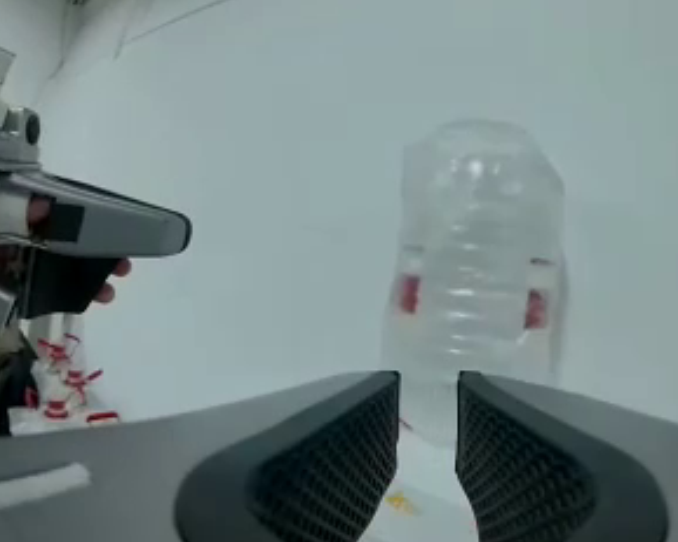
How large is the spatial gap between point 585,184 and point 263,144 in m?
0.874

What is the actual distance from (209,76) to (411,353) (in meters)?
1.311

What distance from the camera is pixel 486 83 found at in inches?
26.41

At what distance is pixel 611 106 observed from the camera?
52.1 centimetres

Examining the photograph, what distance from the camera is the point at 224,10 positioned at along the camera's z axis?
1.311m

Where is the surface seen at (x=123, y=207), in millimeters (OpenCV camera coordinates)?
(-113, -29, 176)

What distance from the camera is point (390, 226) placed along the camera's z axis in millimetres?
778

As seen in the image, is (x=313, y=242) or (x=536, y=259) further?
(x=313, y=242)

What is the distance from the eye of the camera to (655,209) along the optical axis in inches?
18.81

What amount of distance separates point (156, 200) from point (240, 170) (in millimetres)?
478

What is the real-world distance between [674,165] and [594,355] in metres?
0.401

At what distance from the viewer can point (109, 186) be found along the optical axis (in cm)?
160.3

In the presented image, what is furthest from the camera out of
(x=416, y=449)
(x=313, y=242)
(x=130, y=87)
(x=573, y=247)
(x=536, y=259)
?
(x=130, y=87)

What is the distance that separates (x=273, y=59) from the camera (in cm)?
106.6

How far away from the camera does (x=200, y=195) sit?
45.92 inches

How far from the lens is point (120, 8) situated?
2195mm

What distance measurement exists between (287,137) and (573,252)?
2.638ft

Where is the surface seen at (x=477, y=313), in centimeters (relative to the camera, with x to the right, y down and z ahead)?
(17.5, 5.9, 43.4)

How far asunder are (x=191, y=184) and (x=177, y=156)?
18.1 cm

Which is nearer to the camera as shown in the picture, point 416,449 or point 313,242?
point 416,449

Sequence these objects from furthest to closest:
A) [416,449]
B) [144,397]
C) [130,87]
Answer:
[130,87], [144,397], [416,449]

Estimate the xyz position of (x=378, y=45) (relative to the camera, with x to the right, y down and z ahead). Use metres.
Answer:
(0.086, -0.611, 0.841)

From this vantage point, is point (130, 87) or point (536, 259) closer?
point (536, 259)
